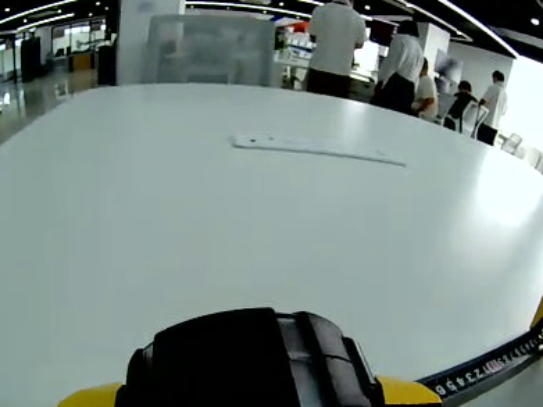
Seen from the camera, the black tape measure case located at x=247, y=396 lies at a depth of 0.05 metres.
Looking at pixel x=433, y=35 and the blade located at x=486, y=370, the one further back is pixel x=433, y=35.
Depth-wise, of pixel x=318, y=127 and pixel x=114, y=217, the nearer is pixel x=114, y=217.
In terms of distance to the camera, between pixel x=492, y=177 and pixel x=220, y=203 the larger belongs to pixel x=492, y=177.
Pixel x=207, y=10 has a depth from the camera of 5.34 metres.
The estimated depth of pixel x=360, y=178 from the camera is 0.36 metres.
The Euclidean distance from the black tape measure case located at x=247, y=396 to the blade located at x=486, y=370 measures 0.19 metres.
